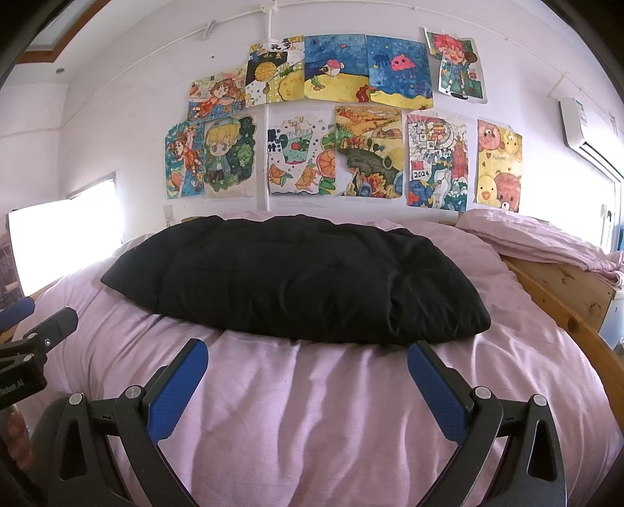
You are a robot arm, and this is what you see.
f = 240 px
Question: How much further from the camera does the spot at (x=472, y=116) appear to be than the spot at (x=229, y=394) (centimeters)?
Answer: 45.5 cm

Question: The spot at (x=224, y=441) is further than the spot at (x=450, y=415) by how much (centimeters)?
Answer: 7.8 cm

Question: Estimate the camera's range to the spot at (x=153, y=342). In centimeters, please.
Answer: 22.1 cm

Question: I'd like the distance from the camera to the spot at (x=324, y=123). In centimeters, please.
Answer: 77.2 cm

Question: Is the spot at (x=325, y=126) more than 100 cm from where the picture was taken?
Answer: No

